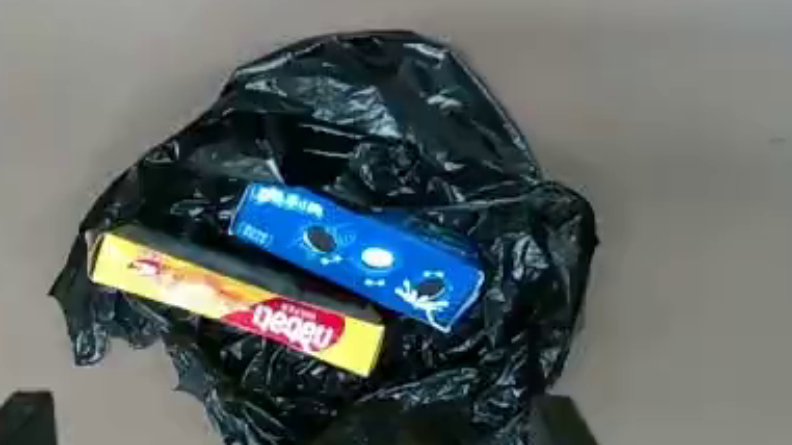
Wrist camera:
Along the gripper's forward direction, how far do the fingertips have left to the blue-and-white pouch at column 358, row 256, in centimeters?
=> Around 40.2 cm
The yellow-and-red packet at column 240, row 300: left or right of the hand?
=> Left
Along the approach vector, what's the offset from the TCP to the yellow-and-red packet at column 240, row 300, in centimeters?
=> Around 37.0 cm
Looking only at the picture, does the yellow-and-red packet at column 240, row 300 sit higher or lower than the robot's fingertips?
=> Higher
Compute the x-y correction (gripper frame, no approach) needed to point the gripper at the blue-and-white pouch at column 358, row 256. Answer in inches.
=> Right: 0.6 in and down: 3.1 in
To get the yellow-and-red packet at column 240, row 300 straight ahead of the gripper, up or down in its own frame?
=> Down
